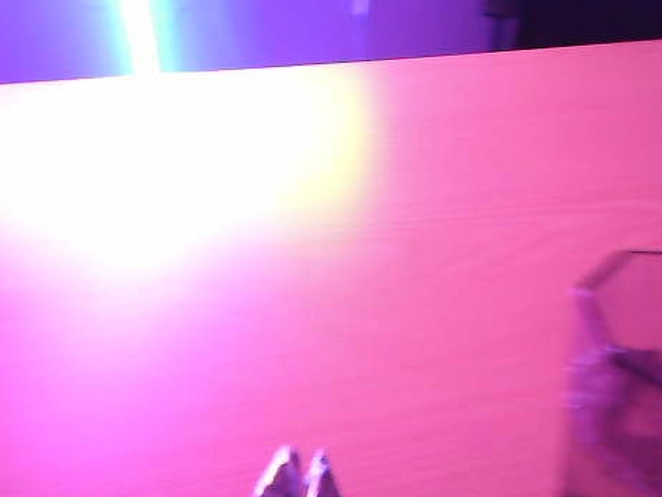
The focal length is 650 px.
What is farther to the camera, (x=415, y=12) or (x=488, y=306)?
(x=415, y=12)

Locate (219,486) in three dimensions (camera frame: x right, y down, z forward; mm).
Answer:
(-44, 95, 268)

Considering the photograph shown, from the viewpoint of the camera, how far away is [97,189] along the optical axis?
0.48 meters

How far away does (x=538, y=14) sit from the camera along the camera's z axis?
1726 millimetres

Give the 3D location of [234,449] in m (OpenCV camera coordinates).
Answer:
(-0.041, 0.085, 0.283)

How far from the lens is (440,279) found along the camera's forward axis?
379mm

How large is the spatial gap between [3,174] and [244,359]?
0.29m

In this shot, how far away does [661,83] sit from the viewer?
65.8cm

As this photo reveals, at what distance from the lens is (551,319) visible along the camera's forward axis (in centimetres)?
34.7

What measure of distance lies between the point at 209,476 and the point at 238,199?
23.0 cm

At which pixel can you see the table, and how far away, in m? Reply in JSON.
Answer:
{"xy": [468, 187], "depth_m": 0.473}

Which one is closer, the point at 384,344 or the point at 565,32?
the point at 384,344

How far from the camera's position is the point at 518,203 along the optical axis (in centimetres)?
45.3

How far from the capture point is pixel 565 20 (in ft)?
5.63

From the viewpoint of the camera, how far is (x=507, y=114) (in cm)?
59.1

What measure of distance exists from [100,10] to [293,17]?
0.52 metres

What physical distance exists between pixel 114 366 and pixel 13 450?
56mm
